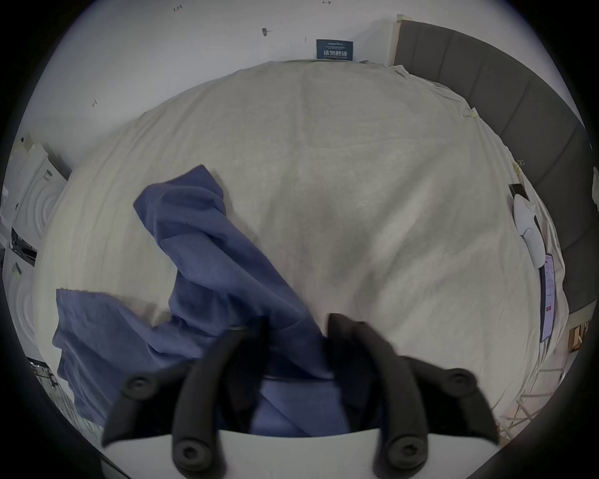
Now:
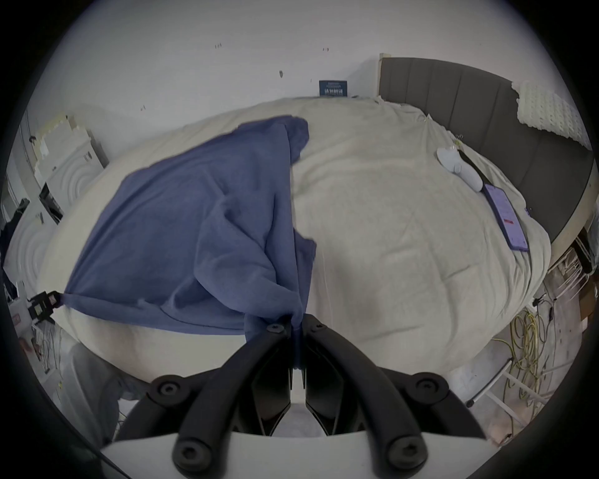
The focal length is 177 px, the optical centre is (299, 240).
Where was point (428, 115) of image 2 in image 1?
[473, 109]
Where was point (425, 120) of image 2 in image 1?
[473, 117]
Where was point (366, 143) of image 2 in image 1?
[442, 186]
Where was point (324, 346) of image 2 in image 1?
on the gripper
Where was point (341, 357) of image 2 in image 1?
on the gripper
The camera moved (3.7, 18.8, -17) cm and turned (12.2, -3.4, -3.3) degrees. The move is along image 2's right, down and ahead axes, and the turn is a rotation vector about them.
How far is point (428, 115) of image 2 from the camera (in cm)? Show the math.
In image 1: (473, 109)
Lens distortion: too large to triangulate
Depth by eye ≈ 44.6 cm
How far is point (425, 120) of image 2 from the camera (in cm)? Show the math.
In image 1: (473, 117)
Lens distortion: too large to triangulate
Depth by eye ≈ 43.0 cm
